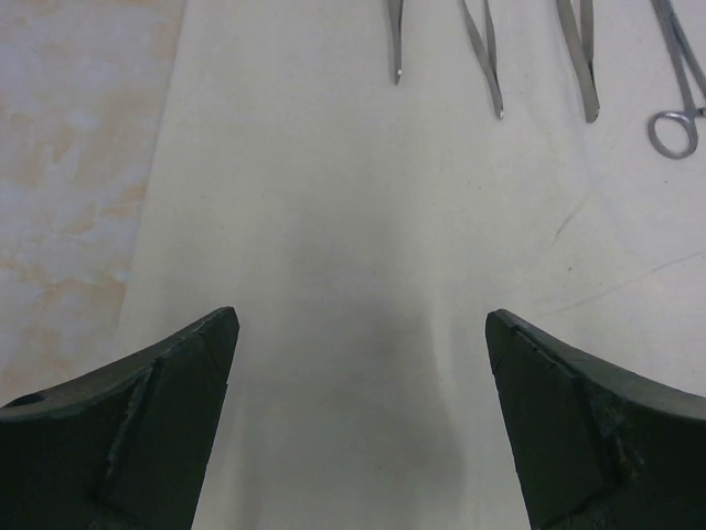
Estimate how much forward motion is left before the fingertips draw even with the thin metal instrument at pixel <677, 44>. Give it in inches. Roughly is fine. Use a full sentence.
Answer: Only counting the approach direction, the thin metal instrument at pixel <677, 44> is forward of the fingertip plane by 7 inches.
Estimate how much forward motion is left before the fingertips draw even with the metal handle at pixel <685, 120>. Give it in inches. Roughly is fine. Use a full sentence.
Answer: Only counting the approach direction, the metal handle at pixel <685, 120> is forward of the fingertip plane by 5 inches.
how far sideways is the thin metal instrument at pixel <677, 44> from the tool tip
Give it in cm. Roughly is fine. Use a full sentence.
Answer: Seen from the wrist camera, the thin metal instrument at pixel <677, 44> is offset from the fingertips by 18 centimetres to the right.
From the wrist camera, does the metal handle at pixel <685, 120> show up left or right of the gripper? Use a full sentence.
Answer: Relative to the end effector, the metal handle at pixel <685, 120> falls on the right.
